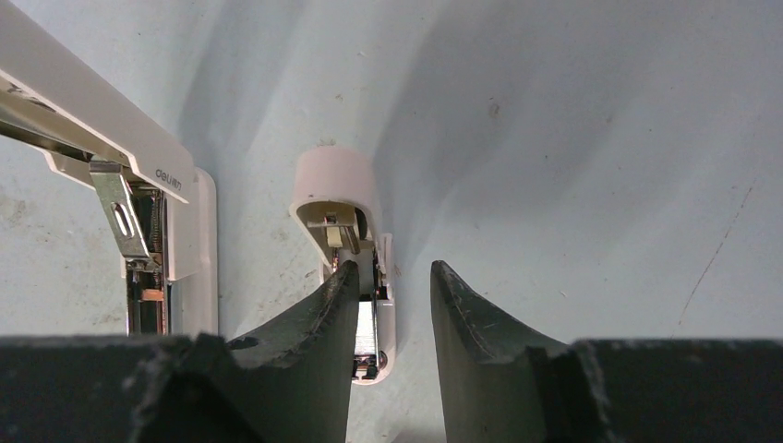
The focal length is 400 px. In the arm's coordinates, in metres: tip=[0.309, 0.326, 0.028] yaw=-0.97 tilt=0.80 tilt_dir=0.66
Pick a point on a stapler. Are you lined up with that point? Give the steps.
Stapler: at (104, 145)
Where the gripper would land if lowered vertically: (396, 261)
Offset right in the picture ≈ -0.080 m
Offset up in the picture ≈ 0.044 m
Picture right, in the arm's axes = (cos(yaw), sin(yaw)) = (cos(-0.97), sin(-0.97)) = (0.565, -0.825)
Picture up, in the arm's axes = (-sin(yaw), cos(yaw)) = (0.825, 0.565)
Move = offset right × picture right + offset up × picture up = -0.080 × (0.565, -0.825) + 0.044 × (0.825, 0.565) = (-0.009, 0.091) m
Goal = tip + move = (0.309, 0.326) + (-0.009, 0.091) = (0.300, 0.417) m
Distance to move = √((-0.009)² + 0.091²) = 0.091 m
Lined up (within 0.02 m)? 0.091 ≥ 0.02, so no
